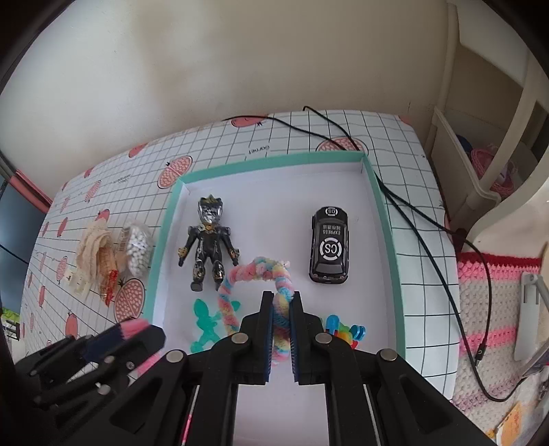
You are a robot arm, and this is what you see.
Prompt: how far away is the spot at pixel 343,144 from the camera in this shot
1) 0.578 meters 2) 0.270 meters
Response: 2

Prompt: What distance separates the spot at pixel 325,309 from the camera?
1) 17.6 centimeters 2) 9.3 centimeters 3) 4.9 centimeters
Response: 1

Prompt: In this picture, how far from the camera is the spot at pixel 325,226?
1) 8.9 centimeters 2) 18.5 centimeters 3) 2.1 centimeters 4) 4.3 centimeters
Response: 2

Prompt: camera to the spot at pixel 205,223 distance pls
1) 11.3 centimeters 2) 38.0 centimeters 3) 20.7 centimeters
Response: 3

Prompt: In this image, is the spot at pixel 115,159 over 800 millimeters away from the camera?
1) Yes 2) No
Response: 2

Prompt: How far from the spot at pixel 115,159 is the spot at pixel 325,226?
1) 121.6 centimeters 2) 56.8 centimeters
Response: 2

